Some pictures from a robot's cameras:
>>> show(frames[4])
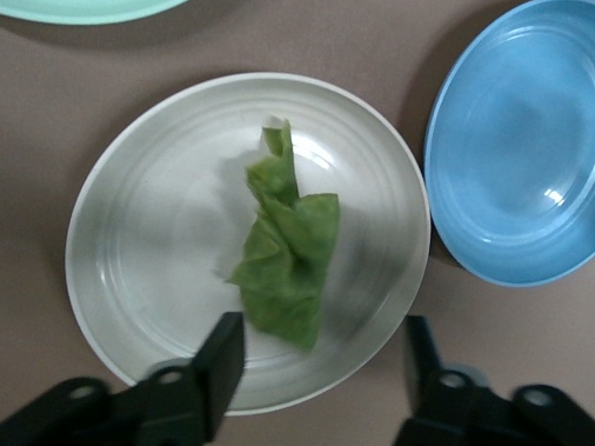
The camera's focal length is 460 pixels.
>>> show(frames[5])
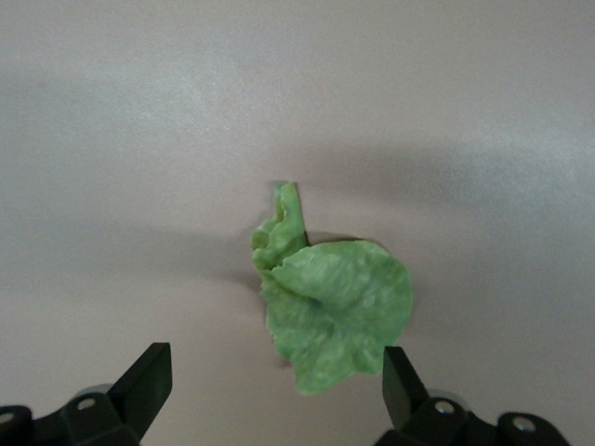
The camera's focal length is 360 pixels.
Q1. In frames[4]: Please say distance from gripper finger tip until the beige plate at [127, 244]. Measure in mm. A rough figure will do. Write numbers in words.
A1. One hundred twenty-nine millimetres.

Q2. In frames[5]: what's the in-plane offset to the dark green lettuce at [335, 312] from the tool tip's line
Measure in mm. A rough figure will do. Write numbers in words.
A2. Right thirty-three millimetres, then up one millimetre.

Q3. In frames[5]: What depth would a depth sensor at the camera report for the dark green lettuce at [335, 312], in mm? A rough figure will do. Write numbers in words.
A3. Two hundred thirty-six millimetres.

